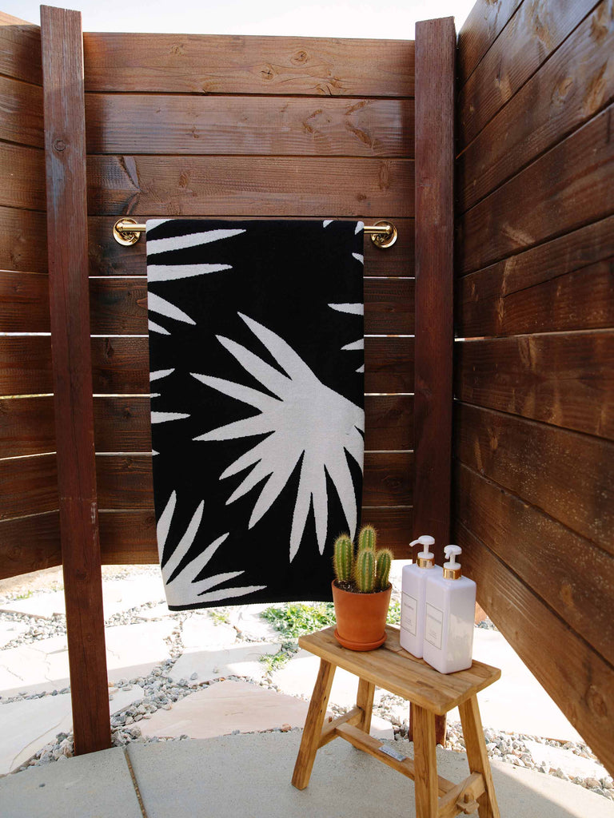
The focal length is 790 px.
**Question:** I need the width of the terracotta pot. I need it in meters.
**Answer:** 0.11 m

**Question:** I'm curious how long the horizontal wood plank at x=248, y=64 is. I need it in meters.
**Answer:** 0.70 m

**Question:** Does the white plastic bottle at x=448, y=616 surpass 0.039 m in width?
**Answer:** yes

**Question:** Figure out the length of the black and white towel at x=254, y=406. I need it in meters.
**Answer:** 0.81 m

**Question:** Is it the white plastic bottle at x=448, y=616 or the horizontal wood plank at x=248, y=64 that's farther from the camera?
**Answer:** the horizontal wood plank

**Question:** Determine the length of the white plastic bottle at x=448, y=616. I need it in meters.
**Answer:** 0.23 m

